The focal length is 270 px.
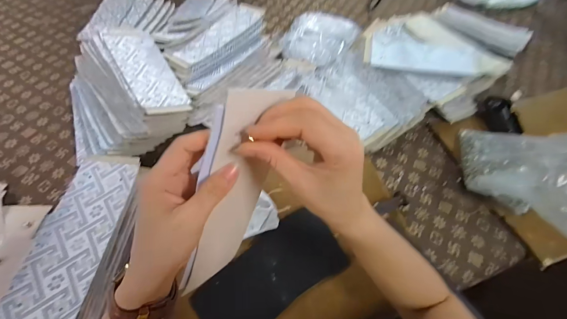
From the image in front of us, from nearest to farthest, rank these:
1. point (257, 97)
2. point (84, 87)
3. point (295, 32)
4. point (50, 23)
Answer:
1. point (257, 97)
2. point (84, 87)
3. point (295, 32)
4. point (50, 23)

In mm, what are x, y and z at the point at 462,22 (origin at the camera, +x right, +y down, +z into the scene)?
(522, -400, 794)

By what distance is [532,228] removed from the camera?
0.454 metres

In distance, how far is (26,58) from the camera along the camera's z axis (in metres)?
0.677

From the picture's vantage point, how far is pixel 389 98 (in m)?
0.581

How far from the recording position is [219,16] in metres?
0.673

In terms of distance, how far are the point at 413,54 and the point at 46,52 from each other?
909 mm

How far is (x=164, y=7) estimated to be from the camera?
0.765 meters

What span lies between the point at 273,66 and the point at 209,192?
0.476m

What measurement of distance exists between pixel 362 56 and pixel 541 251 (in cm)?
49.8

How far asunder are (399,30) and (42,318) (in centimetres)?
81.6

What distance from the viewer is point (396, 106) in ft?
1.863

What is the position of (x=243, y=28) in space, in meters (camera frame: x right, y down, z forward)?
(-0.091, -0.298, 0.615)

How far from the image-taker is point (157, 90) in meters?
0.515

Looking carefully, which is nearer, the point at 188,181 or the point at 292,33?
the point at 188,181

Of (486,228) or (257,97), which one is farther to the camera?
(486,228)

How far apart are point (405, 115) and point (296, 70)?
250mm

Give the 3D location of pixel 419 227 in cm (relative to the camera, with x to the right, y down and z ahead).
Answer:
(24.0, 12.0, 48.0)

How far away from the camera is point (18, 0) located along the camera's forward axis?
807mm

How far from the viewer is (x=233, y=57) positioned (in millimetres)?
595

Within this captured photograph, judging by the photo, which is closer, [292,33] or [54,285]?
[54,285]

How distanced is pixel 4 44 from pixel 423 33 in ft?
3.453

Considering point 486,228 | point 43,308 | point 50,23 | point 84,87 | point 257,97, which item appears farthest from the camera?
point 50,23
